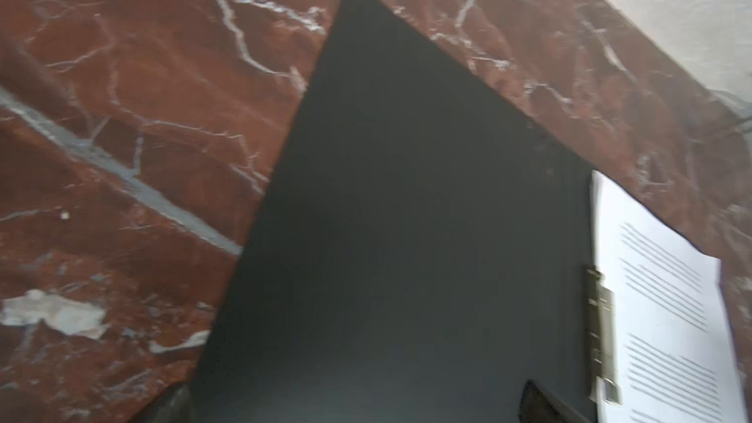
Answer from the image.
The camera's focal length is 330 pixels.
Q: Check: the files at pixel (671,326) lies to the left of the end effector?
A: No.
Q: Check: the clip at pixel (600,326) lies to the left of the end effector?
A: No.
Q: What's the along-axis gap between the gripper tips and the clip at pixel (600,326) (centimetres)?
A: ~12.9 cm.
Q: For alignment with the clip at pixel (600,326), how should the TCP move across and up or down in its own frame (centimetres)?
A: 19.2 cm to the right; 10.2 cm down.
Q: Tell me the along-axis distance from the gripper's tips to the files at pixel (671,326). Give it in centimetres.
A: ~17.0 cm.
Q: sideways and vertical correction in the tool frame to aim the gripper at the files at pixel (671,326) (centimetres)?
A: 30.4 cm to the right; 14.5 cm down.
